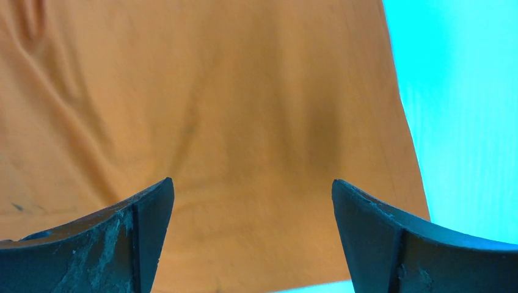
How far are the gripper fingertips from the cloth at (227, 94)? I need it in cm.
Distance is 8.8 centimeters.

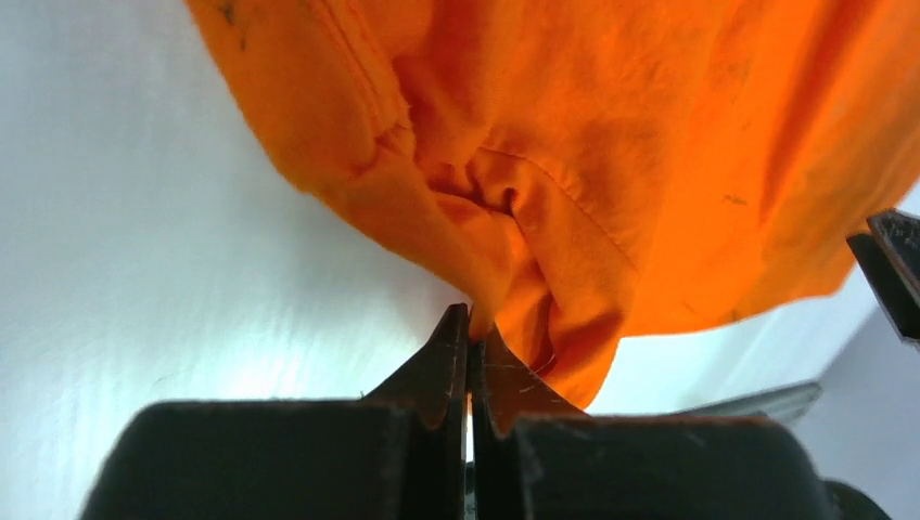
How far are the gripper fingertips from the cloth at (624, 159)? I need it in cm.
Distance is 8.5 centimeters.

